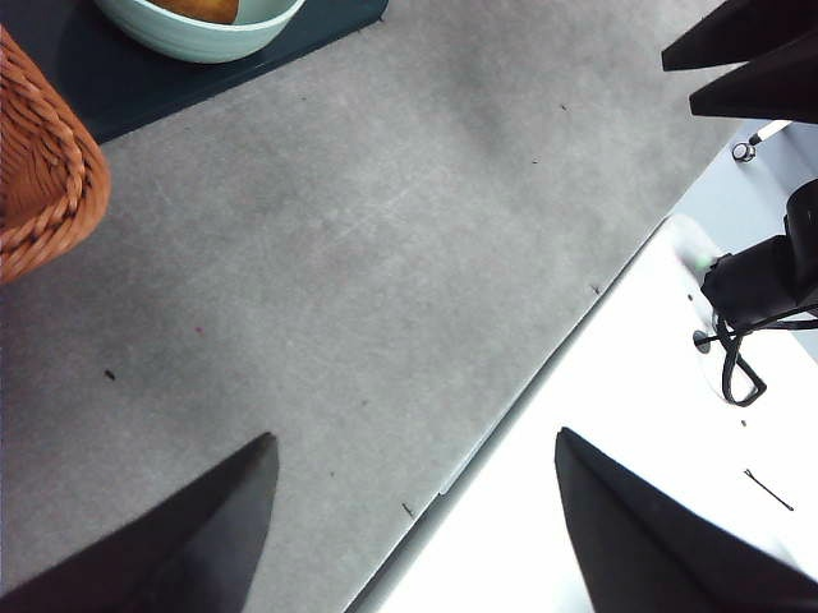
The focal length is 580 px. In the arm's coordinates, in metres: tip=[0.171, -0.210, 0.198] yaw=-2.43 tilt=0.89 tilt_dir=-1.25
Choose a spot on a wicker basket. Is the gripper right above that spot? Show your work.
Wicker basket: pixel (55, 179)
Going straight down, the gripper lands at: (257, 523)
Error right in the picture ~ -0.102 m
Error up in the picture ~ 0.114 m
Picture right, in the arm's axes = (cos(yaw), sin(yaw)) = (cos(-2.43), sin(-2.43)) = (-0.757, -0.653)
Picture up, in the arm's axes = (-sin(yaw), cos(yaw)) = (0.653, -0.757)
Move = error right * picture right + error up * picture up = -0.102 * (-0.757, -0.653) + 0.114 * (0.653, -0.757) = (0.152, -0.020) m
Target = tip + move = (0.171, -0.210) + (0.152, -0.020) = (0.323, -0.230) m
Distance to move = sqrt(0.152**2 + (-0.020)**2) = 0.153 m
Lined up (within 0.02 m)? 0.153 >= 0.02, so no
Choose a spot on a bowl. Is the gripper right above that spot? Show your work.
Bowl: pixel (180, 37)
Going straight down, the gripper lands at: (257, 523)
Error right in the picture ~ -0.072 m
Error up in the picture ~ 0.217 m
Picture right, in the arm's axes = (cos(yaw), sin(yaw)) = (cos(-2.43), sin(-2.43)) = (-0.757, -0.653)
Picture up, in the arm's axes = (-sin(yaw), cos(yaw)) = (0.653, -0.757)
Move = error right * picture right + error up * picture up = -0.072 * (-0.757, -0.653) + 0.217 * (0.653, -0.757) = (0.196, -0.117) m
Target = tip + move = (0.171, -0.210) + (0.196, -0.117) = (0.367, -0.327) m
Distance to move = sqrt(0.196**2 + (-0.117)**2) = 0.228 m
Lined up (within 0.02 m)? 0.228 >= 0.02, so no
